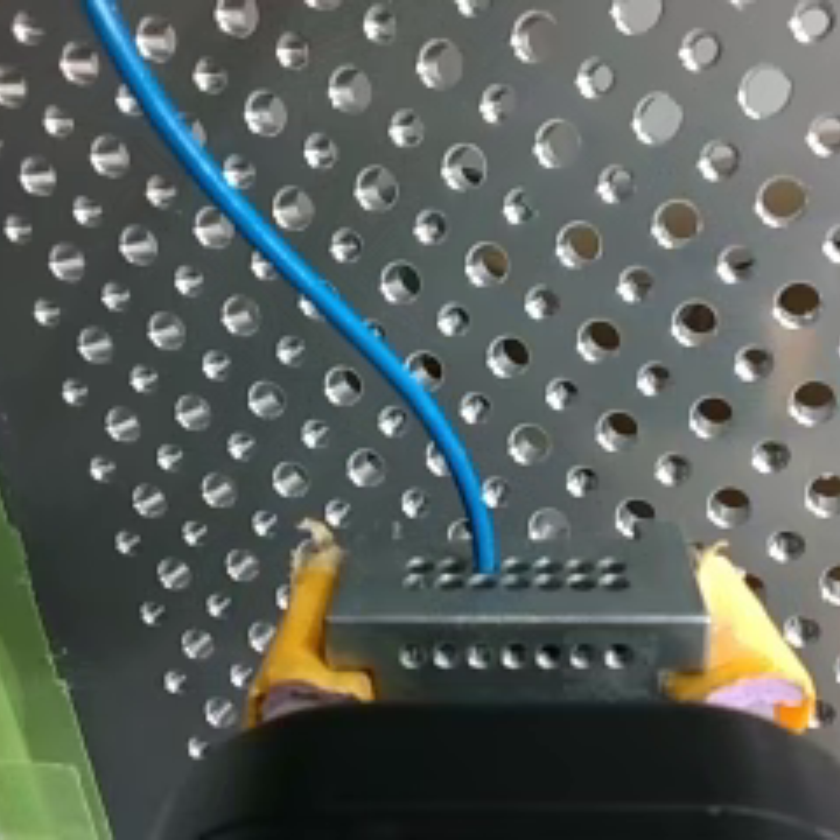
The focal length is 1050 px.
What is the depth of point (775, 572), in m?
0.225
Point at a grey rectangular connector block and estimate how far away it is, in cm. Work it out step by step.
Position in the image: (568, 628)
Edge pixels: (326, 623), (704, 610)
Span in pixels = sqrt((704 - 326)^2 + (623 - 610)^2) = 378 px
Actual span ≈ 4.0 cm
Distance from the camera = focal length * actual span / span in pixels = 1050 * 4.0 / 378 = 11.1 cm
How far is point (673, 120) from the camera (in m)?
0.203
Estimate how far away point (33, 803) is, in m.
0.309
